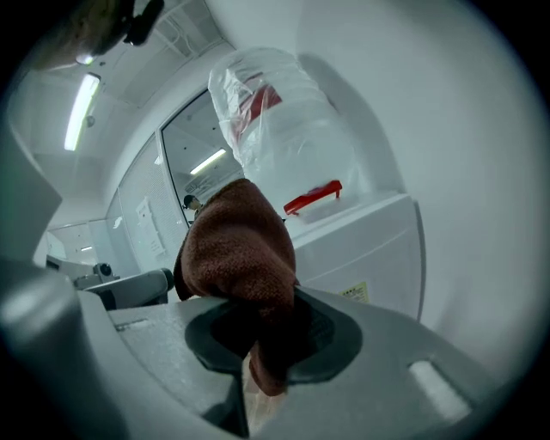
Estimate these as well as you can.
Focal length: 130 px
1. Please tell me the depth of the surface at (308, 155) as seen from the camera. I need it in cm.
18.9 centimeters, roughly.
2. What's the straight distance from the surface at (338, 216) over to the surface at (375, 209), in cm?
Roughly 5.4 centimeters.
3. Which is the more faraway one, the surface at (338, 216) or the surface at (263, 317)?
Farther: the surface at (338, 216)
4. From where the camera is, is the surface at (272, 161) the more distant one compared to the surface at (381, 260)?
Yes.
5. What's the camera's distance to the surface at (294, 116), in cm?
About 17.2 centimeters from the camera.
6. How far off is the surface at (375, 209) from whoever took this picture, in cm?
Approximately 15.6 centimeters.
